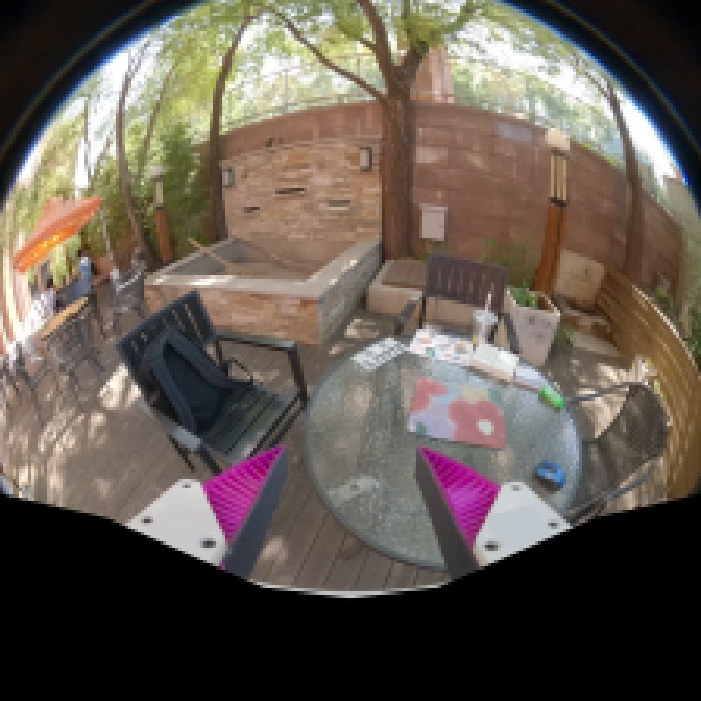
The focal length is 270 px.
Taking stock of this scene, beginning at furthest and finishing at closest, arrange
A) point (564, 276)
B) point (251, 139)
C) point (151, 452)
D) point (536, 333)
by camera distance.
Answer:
point (251, 139) > point (564, 276) > point (536, 333) > point (151, 452)

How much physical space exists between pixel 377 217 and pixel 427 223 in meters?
0.634

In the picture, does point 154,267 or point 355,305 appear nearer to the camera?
point 355,305

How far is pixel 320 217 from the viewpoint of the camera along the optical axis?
337.4 centimetres

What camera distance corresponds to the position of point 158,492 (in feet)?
3.589

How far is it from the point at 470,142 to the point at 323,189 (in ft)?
6.678

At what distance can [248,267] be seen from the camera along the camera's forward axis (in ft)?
12.514

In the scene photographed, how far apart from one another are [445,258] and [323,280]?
42.40 inches

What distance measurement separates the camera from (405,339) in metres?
0.944

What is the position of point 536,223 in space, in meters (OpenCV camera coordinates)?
(2.419, -1.639, 2.652)

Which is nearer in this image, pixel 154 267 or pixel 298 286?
pixel 298 286

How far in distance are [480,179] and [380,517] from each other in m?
3.630

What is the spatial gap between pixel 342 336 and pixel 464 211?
233.2cm

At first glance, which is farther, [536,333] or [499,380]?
[536,333]

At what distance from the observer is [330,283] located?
83.48 inches

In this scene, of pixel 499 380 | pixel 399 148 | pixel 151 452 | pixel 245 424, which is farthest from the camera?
pixel 399 148

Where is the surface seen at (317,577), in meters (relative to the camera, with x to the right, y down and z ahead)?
(-0.143, 0.977, 0.852)

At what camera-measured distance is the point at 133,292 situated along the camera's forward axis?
79.64 inches

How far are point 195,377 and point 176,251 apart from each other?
12.171ft

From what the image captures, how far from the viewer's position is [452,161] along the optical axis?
8.598 feet

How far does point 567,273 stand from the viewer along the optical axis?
103.46 inches

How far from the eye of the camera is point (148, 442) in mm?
1368

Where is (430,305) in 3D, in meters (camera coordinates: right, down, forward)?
(0.742, -0.417, 2.470)
